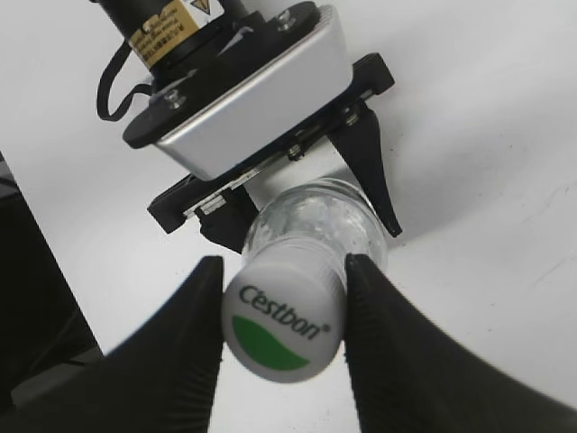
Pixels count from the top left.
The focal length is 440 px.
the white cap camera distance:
10.2 cm.
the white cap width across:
2.9 cm.
